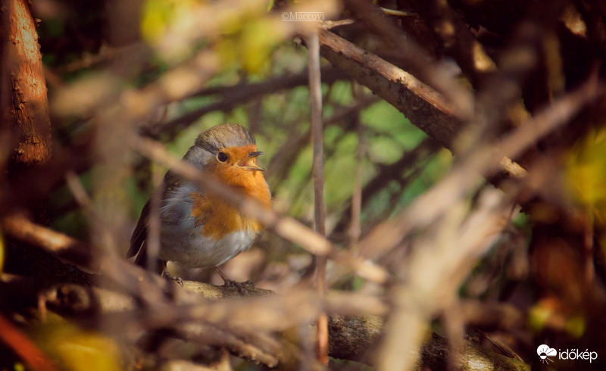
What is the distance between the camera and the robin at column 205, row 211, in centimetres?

Maybe 36.9 centimetres.

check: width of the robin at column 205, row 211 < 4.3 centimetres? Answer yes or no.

no

